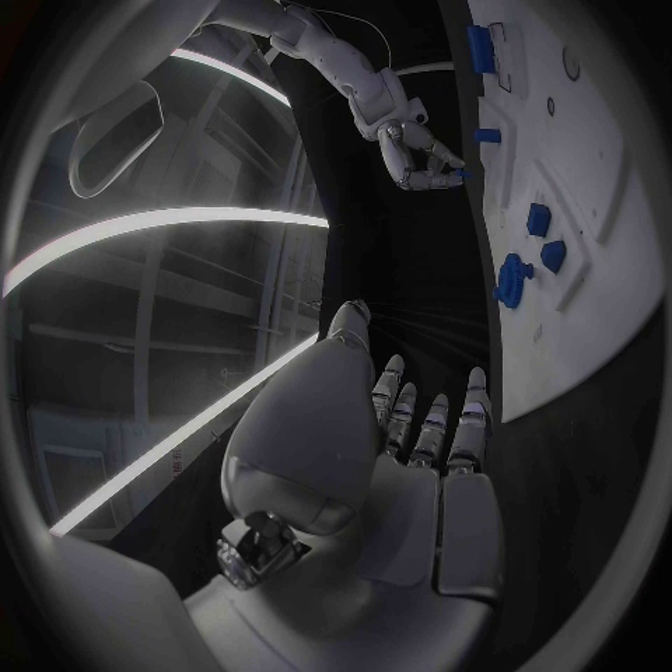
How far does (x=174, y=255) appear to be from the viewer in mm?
1491

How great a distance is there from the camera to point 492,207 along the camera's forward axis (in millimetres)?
243

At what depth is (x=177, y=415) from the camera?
1664 mm

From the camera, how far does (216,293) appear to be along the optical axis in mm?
1857

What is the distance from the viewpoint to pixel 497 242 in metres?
0.235

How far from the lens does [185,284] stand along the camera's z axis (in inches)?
60.27

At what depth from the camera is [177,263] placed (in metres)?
1.539
